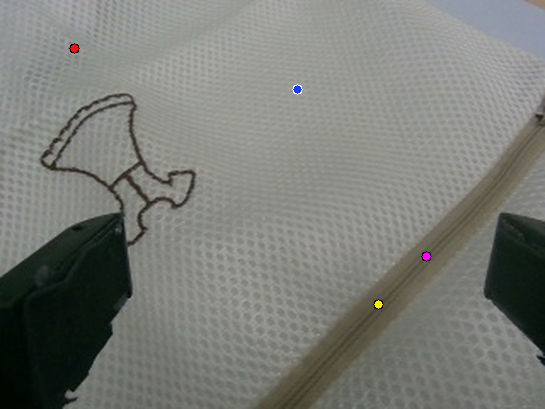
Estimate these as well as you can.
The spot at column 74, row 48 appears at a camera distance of 19 cm.
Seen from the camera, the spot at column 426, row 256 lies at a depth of 15 cm.
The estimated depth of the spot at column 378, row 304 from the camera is 14 cm.
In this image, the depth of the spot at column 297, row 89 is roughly 19 cm.
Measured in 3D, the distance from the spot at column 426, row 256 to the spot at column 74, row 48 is 20 cm.
